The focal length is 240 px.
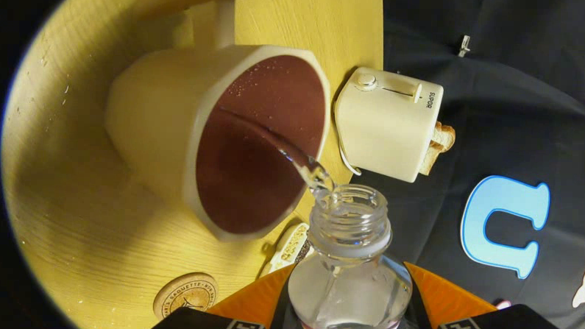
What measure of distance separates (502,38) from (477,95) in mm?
327

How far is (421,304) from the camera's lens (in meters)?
0.08

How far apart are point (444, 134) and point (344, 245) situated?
15.52 inches

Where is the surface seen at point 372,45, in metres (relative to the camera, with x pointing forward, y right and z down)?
(0.484, 0.172, -0.328)

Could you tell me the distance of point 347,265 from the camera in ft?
0.30

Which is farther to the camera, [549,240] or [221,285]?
[549,240]

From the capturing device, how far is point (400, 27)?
83.4cm

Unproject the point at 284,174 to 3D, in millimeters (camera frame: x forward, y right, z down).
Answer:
(114, -4, 6)

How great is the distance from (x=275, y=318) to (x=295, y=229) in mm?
286

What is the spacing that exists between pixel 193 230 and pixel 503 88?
3.774 feet

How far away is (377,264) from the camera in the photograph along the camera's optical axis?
0.316 ft

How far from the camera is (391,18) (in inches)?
31.91

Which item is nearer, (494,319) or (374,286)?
(494,319)

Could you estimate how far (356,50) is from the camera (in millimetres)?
413

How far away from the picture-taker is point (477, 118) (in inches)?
25.58

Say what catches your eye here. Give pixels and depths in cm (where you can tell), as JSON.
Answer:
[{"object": "wooden table", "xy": [91, 223]}, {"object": "cup", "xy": [224, 141]}, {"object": "clear bottle", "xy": [349, 292]}, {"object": "round coaster", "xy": [187, 294], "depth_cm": 19.9}, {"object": "small cream toaster", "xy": [390, 123], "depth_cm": 32.6}]

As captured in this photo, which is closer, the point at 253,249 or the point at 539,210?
the point at 253,249

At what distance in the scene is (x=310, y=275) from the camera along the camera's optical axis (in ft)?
0.35
